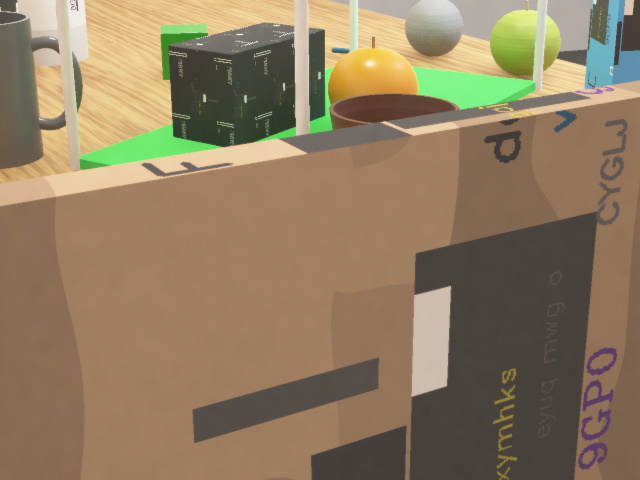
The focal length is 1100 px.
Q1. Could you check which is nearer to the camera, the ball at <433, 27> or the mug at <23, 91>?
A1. The mug

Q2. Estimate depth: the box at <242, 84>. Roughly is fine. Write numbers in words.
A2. Thirty-five inches

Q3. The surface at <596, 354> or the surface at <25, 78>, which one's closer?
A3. The surface at <596, 354>

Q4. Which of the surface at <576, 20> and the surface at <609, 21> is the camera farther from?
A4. The surface at <576, 20>

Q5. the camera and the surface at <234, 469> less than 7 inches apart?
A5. Nope

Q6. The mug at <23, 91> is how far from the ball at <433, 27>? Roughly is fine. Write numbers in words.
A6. Twenty-one inches

